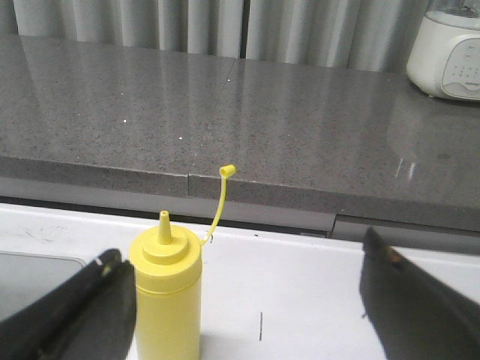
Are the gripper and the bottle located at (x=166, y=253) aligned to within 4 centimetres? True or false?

False.

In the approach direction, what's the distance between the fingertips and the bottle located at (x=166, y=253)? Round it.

Looks like 15 centimetres.

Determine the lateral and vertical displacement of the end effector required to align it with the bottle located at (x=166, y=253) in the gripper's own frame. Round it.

It's 6 centimetres to the left and 9 centimetres down.

